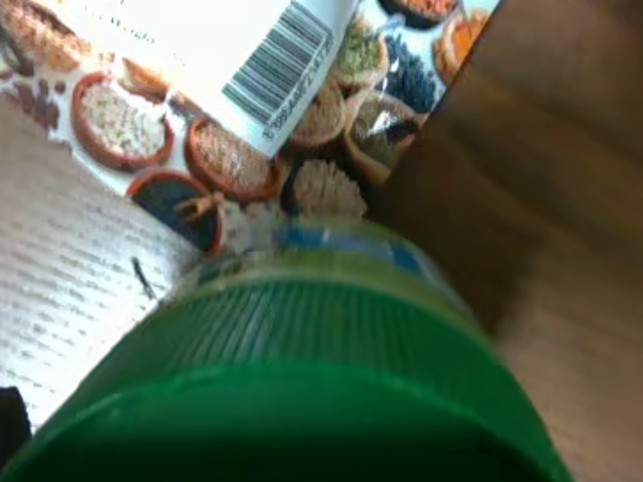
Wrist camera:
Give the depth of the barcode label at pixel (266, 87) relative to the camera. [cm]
11.1 cm

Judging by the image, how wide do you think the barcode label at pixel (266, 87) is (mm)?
13 mm

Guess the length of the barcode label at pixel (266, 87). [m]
0.022 m

